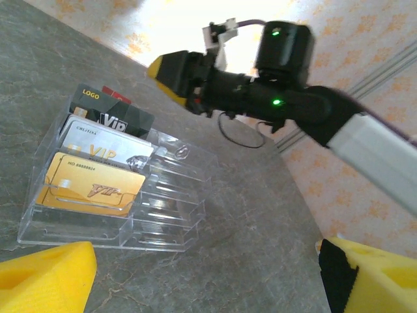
Seen from the camera, pixel 58,290 lies at a depth of 71 mm.
The distance between the lens and pixel 206,85 is 341 mm.
Pixel 374,302 lies at roughly 63 mm from the camera.
The camera sees pixel 251,52 at a depth of 634 mm.
Looking through the camera, pixel 396,248 is about 653 mm away.
Comparing how far pixel 328,193 and pixel 128,174 are from the camera, the farther is pixel 328,193.
Between pixel 328,193 and pixel 128,174, the distance is 729 mm.
